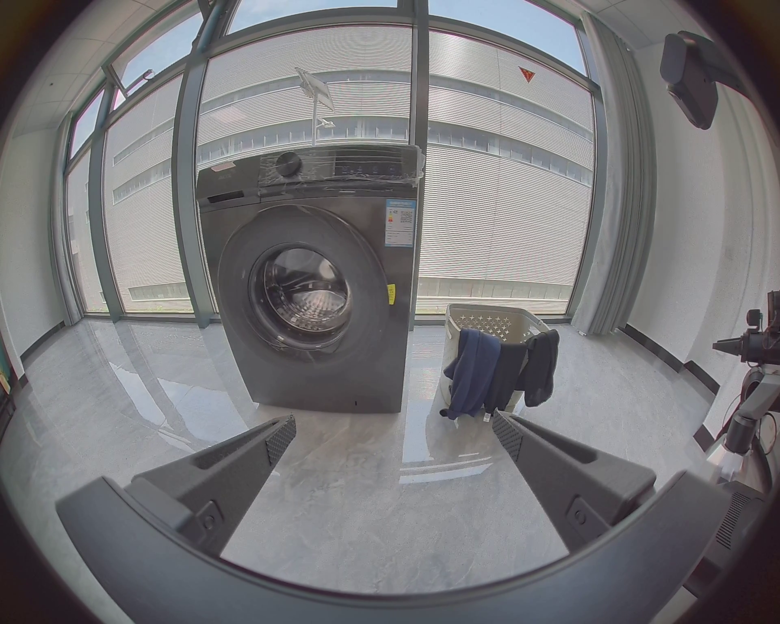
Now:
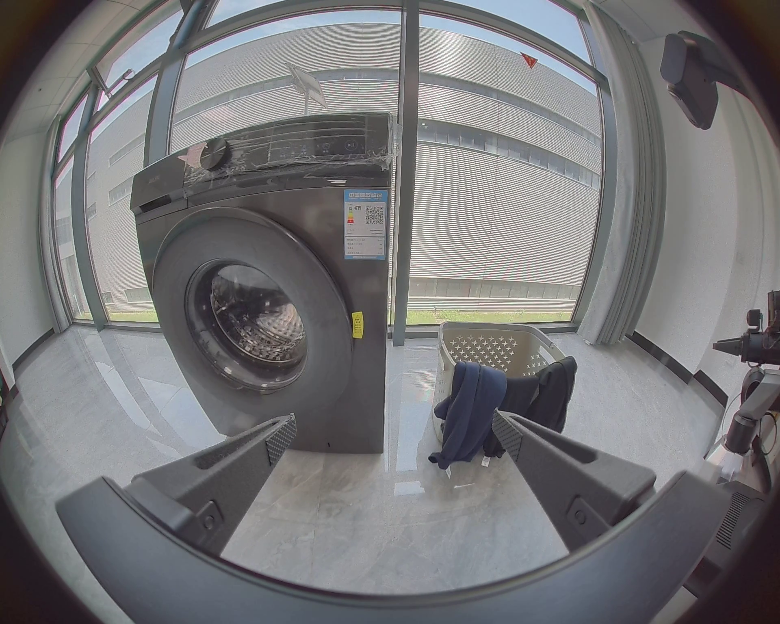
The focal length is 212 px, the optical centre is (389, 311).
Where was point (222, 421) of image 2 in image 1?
[259, 387]
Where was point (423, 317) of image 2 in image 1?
[428, 311]
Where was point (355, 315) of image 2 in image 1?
[390, 286]
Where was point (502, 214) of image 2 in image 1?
[500, 215]
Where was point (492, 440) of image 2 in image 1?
[491, 399]
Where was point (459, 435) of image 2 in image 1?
[463, 391]
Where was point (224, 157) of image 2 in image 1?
[297, 168]
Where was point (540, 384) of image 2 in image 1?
[528, 350]
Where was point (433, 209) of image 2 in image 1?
[440, 211]
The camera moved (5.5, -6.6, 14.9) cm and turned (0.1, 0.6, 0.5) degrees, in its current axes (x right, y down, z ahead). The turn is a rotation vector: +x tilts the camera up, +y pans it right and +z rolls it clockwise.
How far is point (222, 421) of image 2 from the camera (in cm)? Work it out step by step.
Match in image 1: (259, 387)
Lens distortion: too large to triangulate
Depth by eye ≈ 51.3 cm
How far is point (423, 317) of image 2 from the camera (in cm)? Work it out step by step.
Match in image 1: (428, 311)
Lens distortion: small
With the camera's turn undone = (428, 311) rotated by (-0.1, -0.6, -0.5) degrees = (426, 311)
Disparity in y = 311 - 317 = -6 px, too small to triangulate
Depth by eye ≈ 129.1 cm
